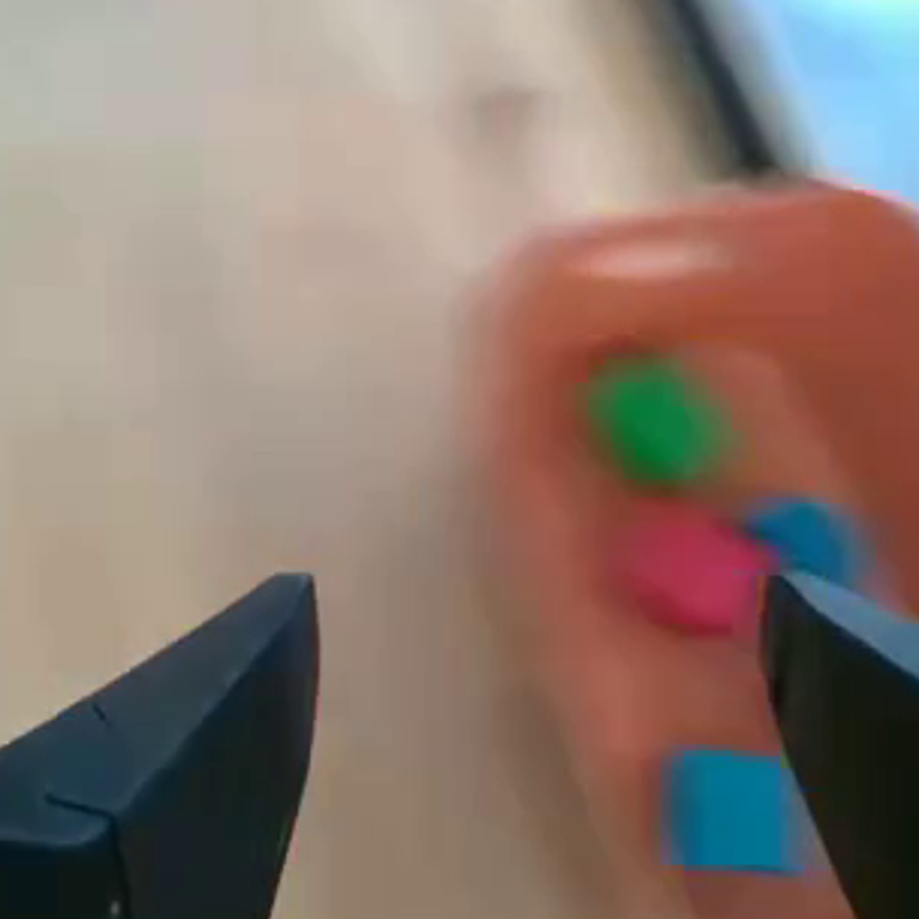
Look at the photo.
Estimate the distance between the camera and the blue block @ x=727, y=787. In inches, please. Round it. 10 inches
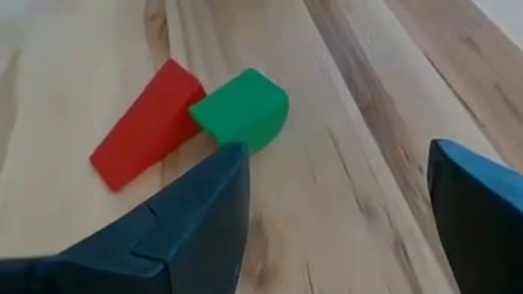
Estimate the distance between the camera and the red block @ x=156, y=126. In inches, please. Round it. 9 inches
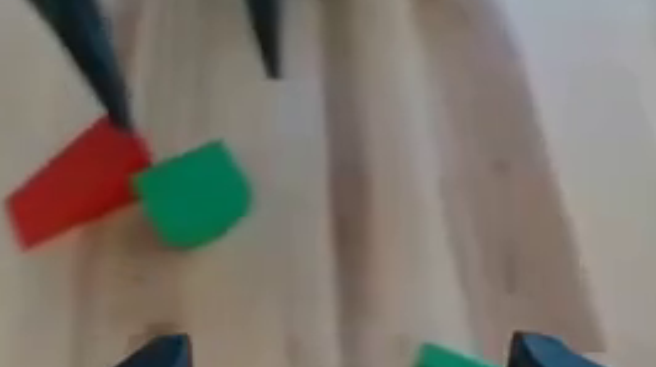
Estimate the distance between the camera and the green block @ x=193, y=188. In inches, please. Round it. 12 inches
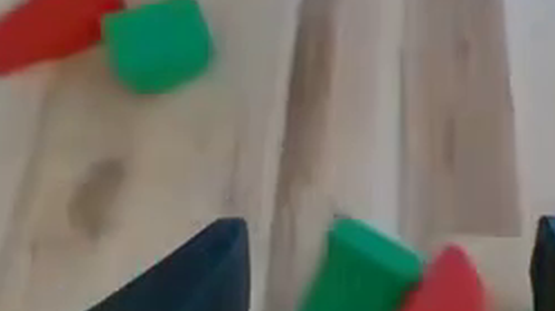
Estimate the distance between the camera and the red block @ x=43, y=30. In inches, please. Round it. 12 inches
